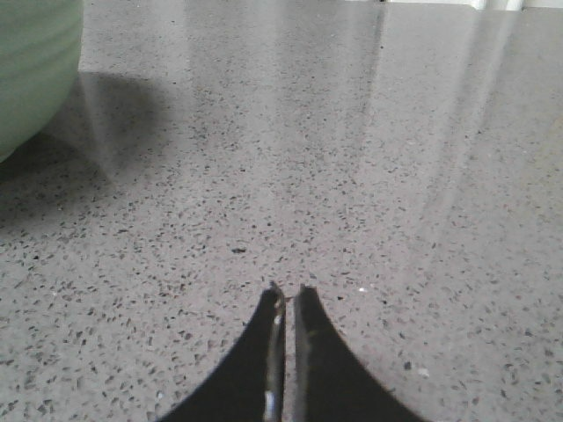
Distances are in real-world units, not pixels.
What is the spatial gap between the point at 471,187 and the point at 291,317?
0.176 meters

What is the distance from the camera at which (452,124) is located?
0.302 meters

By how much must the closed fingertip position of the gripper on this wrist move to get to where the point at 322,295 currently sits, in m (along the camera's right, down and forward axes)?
(0.014, 0.006, 0.055)

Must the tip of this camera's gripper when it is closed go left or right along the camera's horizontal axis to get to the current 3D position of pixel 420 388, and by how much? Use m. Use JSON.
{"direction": "right", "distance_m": 0.044}

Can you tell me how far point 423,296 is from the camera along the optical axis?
175 millimetres

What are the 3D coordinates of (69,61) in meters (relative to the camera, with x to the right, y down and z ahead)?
(-0.107, -0.070, 0.216)

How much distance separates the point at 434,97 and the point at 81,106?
0.261 m

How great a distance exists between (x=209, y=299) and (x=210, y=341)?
0.019m

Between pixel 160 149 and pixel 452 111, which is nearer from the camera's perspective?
pixel 160 149

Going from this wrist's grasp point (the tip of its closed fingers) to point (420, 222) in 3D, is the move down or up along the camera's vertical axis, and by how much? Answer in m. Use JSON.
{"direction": "up", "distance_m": 0.021}

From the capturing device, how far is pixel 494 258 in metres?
0.194

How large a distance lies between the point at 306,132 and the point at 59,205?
152 mm

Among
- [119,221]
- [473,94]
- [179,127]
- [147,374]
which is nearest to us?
[147,374]

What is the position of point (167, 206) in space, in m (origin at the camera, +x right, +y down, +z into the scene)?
(-0.058, 0.002, 0.215)

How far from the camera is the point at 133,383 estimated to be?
0.459ft

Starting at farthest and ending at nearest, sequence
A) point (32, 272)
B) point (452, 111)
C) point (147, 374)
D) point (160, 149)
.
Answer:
point (452, 111), point (160, 149), point (32, 272), point (147, 374)

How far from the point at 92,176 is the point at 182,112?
8.8cm

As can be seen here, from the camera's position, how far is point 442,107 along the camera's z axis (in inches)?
12.79

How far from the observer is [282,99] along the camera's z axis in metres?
0.325

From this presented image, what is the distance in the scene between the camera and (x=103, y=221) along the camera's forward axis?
0.203 metres

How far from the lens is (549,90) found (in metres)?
0.360

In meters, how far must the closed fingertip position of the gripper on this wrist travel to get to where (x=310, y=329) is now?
0.028

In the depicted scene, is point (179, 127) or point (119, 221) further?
point (179, 127)

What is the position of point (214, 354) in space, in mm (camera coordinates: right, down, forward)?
(-24, 53, 149)

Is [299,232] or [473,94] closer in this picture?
[299,232]

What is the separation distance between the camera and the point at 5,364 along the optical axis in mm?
143

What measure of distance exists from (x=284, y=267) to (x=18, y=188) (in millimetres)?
145
